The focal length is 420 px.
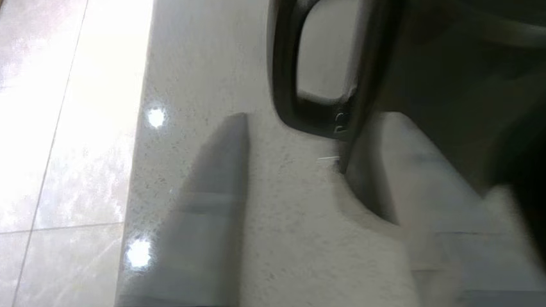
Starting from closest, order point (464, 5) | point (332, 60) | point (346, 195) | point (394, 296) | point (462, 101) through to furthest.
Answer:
point (464, 5), point (462, 101), point (394, 296), point (346, 195), point (332, 60)

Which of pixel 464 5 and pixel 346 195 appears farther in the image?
pixel 346 195

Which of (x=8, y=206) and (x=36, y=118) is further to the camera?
(x=36, y=118)

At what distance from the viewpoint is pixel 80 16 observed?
6.087 feet

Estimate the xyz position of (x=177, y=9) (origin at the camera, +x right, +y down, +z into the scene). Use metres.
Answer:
(-0.116, -0.176, 0.506)

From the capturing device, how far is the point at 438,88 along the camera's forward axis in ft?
0.693

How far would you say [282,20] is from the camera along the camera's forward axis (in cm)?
21.8

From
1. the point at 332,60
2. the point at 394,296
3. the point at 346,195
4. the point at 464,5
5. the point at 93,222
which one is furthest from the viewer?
the point at 93,222

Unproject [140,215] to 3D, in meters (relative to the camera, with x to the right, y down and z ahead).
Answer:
(-0.117, 0.054, 0.370)

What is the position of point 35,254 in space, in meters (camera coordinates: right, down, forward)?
(-0.731, 0.310, 1.288)

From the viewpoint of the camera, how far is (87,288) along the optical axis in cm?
122.9

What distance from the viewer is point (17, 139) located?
4.972ft

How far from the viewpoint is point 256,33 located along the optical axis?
47.5cm

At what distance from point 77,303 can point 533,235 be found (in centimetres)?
122.6

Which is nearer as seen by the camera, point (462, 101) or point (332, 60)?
point (462, 101)

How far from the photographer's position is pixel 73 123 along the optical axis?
1530 mm

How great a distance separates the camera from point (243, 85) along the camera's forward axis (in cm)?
43.7

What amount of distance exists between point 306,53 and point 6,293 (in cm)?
125.6

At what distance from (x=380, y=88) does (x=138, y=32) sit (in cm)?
171.5

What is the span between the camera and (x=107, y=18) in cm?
183.1

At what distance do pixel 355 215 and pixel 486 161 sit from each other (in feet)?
0.422

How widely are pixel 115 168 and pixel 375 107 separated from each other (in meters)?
1.301

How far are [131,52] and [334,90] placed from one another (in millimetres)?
1477
